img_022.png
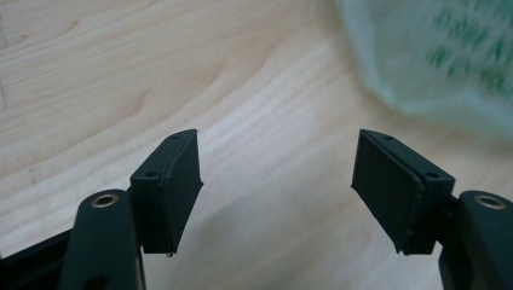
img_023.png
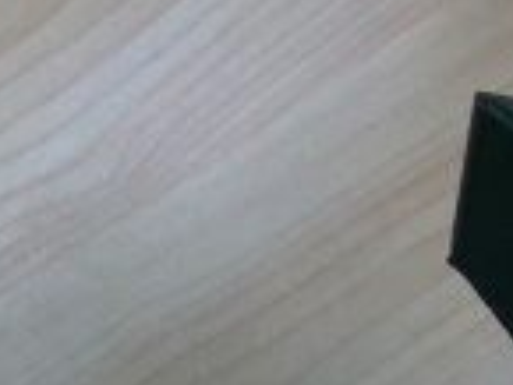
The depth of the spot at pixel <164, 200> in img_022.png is 0.069 meters.
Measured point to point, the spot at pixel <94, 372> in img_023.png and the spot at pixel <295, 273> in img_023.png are 0.047 meters apart.
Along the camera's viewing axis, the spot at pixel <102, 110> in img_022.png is 0.147 meters out.
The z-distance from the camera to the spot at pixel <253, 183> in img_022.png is 0.126 meters.
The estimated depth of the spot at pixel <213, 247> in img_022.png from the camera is 0.110 meters.
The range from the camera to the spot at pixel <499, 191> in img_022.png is 0.129 meters.
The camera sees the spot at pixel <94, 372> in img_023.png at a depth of 0.154 meters.
